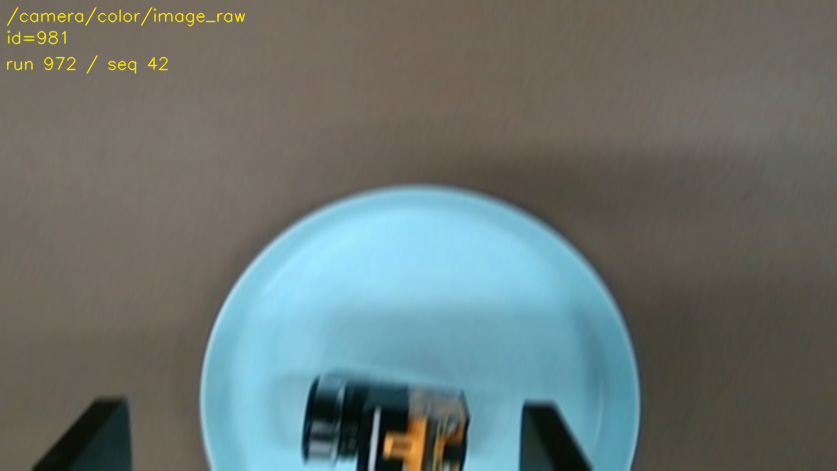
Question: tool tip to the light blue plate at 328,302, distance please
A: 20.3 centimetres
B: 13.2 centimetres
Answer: B

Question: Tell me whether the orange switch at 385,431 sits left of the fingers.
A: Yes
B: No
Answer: B

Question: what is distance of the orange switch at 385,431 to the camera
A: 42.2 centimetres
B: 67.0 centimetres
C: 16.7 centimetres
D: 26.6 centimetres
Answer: D

